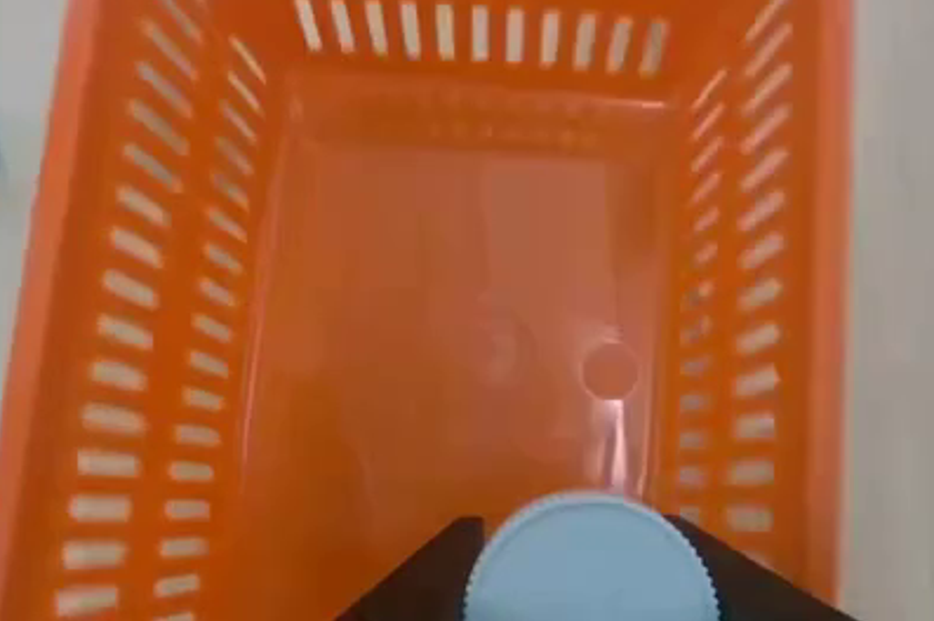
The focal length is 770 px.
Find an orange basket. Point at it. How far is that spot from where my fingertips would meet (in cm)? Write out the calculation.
Where the fingertips would meet: pixel (567, 542), depth: about 10.9 cm
Orange basket: pixel (431, 290), depth: about 16.1 cm
Ahead = object depth - fingertip depth = 16.1 - 10.9 = 5.2 cm
Right of the fingertips: about -2.4 cm
Down from the fingertips: about -4.4 cm
Straight-line distance = sqrt(ahead^2 + right^2 + down^2) = sqrt(5.2^2 + (-2.4)^2 + (-4.4)^2) = 7.2 cm
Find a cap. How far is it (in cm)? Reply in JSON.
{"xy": [594, 619], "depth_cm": 8.1}
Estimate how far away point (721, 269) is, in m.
0.140
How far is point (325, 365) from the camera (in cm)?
15.9
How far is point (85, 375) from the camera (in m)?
0.113
